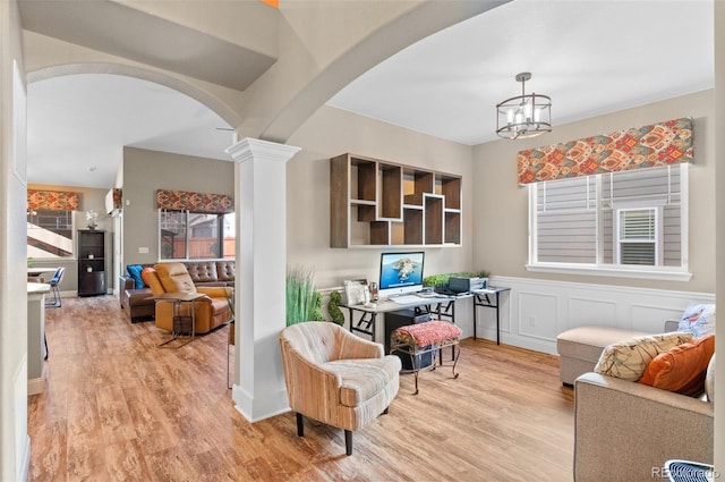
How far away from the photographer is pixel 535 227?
461 centimetres

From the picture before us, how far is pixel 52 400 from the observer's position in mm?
3045

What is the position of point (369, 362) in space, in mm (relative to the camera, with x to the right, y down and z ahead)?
(53, 878, 2705)

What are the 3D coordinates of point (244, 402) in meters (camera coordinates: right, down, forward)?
(-0.89, 1.21, 2.82)

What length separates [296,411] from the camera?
248cm

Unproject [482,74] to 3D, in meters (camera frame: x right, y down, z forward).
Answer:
(0.98, -1.36, 3.05)

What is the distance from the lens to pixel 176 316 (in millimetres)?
5031

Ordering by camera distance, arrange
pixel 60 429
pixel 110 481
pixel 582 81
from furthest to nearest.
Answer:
pixel 582 81 > pixel 60 429 > pixel 110 481

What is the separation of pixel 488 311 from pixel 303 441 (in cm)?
329

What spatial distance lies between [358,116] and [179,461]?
132 inches

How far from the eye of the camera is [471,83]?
3230mm

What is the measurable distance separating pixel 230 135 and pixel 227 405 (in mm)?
4181

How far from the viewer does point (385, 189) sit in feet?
13.4

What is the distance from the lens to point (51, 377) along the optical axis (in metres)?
3.55

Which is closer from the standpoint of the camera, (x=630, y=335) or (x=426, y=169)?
(x=630, y=335)

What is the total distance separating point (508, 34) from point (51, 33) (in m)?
2.70

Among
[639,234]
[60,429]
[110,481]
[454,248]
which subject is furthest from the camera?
[454,248]

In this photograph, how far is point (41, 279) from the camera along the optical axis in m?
6.57

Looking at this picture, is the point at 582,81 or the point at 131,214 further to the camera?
the point at 131,214

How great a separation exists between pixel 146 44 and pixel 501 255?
432cm

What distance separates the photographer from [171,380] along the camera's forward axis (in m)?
3.49

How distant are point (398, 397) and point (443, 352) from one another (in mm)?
1443

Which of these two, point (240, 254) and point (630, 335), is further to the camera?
point (630, 335)
